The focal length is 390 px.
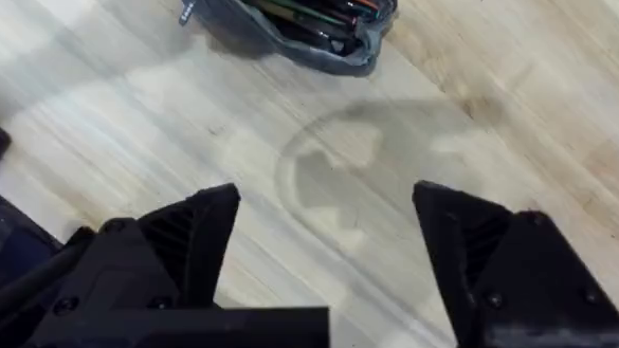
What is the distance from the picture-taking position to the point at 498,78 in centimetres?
42.3

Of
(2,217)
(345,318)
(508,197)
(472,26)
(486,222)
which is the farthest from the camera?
(2,217)

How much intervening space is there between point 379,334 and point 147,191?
342 millimetres

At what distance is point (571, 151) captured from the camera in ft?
1.418

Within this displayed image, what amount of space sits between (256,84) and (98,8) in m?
0.197

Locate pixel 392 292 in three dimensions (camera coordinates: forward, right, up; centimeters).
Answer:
(48.4, 10.3, -14.8)

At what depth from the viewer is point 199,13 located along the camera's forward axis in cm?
43.1

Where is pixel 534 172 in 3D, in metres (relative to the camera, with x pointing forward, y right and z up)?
(0.440, 0.262, 0.001)

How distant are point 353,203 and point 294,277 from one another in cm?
12.1

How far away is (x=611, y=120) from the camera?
42.2 centimetres

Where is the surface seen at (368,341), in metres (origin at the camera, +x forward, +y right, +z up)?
(0.499, 0.076, -0.215)

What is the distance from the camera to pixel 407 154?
0.448m

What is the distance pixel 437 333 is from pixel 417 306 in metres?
0.046

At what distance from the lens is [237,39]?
1.435ft

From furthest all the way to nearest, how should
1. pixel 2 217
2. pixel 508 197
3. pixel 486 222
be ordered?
pixel 2 217 > pixel 508 197 > pixel 486 222

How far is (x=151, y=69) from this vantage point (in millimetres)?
452

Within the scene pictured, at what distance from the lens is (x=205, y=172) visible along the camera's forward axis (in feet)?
1.547

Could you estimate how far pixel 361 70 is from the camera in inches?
15.55

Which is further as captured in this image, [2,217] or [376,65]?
[2,217]

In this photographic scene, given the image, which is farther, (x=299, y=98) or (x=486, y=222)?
(x=299, y=98)

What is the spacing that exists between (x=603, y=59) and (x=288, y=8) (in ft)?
1.141

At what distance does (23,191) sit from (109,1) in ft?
0.850

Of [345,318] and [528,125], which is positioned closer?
[528,125]
